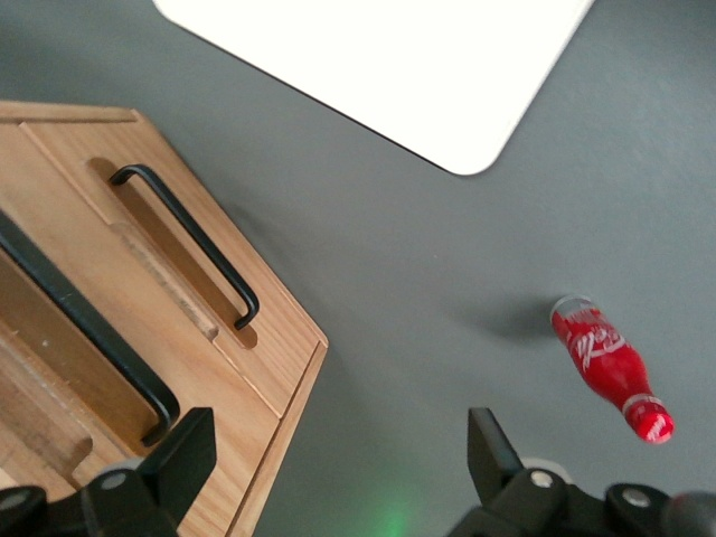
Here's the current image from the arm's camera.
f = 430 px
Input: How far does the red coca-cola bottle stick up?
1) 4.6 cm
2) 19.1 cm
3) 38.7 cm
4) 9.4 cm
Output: 2
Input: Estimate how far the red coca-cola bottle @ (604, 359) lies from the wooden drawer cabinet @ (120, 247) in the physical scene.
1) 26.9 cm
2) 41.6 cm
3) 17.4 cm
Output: 2
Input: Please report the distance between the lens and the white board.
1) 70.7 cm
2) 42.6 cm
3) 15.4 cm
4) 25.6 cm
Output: 2
